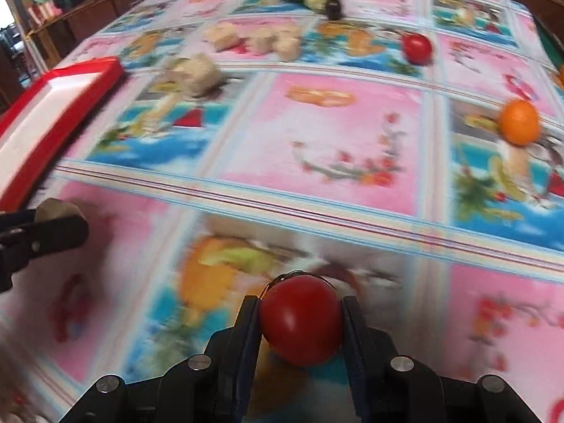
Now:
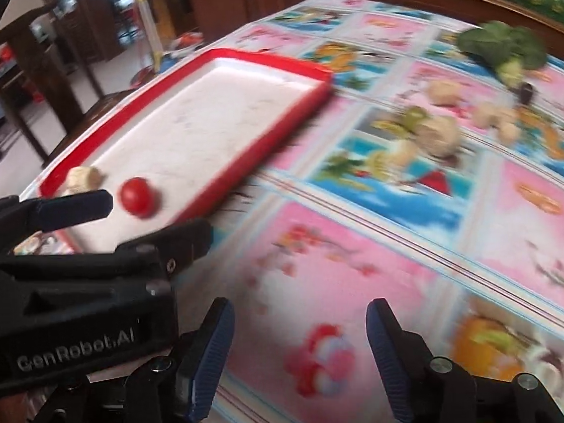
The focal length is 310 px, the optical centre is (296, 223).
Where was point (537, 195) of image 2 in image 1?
[318, 94]
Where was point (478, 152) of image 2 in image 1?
[248, 77]
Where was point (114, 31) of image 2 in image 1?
[15, 77]
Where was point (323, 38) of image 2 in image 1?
[143, 30]
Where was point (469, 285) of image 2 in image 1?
[203, 205]
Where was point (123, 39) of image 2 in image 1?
[25, 83]
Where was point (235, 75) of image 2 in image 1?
[61, 90]
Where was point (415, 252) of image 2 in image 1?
[151, 189]
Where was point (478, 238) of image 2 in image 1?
[223, 156]
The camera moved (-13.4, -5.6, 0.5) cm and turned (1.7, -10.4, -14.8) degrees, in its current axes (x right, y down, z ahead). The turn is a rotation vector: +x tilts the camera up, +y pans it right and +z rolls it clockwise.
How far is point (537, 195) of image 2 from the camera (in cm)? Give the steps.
In image 1: (318, 94)
Lens distortion: too large to triangulate
Depth by eye ≈ 21.3 cm
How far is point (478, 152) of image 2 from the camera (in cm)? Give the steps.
In image 1: (248, 77)
Lens distortion: too large to triangulate
Depth by eye ≈ 24.8 cm
